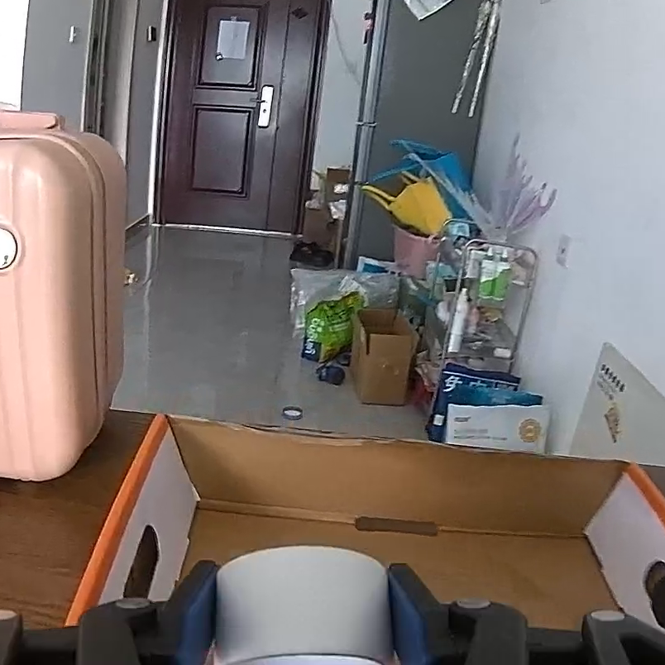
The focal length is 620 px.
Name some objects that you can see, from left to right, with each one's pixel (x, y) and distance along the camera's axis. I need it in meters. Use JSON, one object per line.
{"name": "small brown cardboard box", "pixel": [385, 345], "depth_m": 2.181}
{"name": "yellow watering can", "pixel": [420, 207], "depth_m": 2.408}

